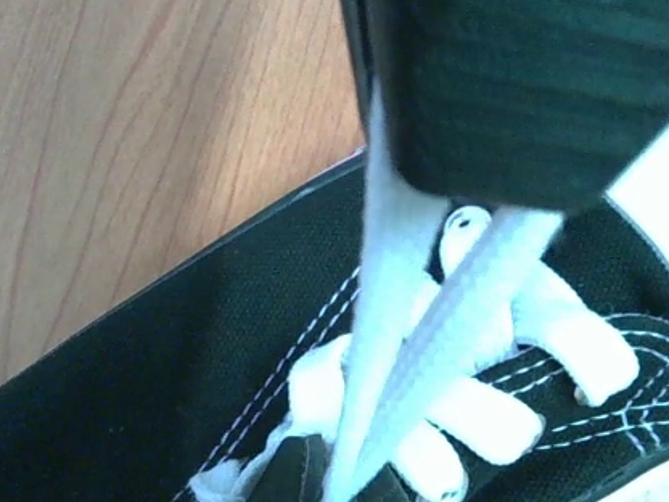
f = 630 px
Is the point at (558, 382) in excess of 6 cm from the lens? yes
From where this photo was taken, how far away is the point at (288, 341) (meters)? 0.13 m
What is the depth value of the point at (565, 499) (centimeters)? 11 cm
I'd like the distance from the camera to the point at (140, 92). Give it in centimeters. 18 cm
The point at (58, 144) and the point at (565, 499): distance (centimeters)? 16 cm
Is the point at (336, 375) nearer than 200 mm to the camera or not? yes
